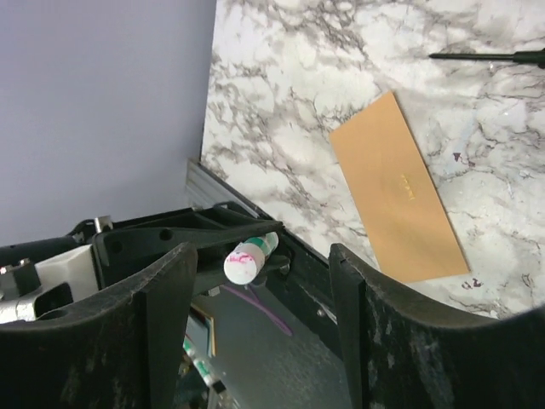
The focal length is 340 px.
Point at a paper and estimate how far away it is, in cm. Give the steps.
Pixel: (396, 199)
Edge pixels: (359, 114), (428, 277)
Size in the image = √((428 − 359)² + (277 − 114)²) = 177 px
Actual size ≈ 21.8 cm
Depth = focal length × actual size / size in the image = 340 × 21.8 / 177 = 41.9 cm
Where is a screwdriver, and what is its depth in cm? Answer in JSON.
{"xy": [521, 57], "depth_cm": 28.5}
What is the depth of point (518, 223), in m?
0.315
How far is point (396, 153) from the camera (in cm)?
39.5
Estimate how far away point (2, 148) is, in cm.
56.4
